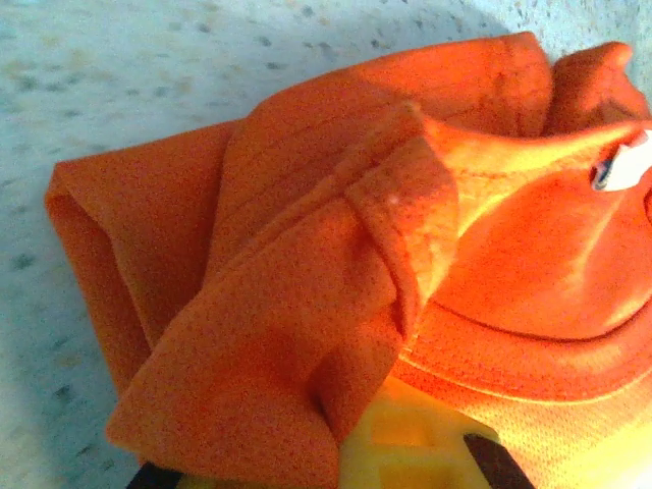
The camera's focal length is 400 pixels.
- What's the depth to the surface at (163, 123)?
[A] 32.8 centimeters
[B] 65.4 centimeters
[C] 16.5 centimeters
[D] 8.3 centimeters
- D
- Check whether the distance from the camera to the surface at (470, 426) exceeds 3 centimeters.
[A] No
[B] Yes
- B
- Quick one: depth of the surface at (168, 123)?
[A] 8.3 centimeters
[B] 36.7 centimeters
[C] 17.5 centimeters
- A
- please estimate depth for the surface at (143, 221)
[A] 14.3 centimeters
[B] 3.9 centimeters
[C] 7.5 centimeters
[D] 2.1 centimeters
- C
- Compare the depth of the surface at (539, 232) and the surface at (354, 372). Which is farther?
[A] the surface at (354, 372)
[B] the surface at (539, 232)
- B
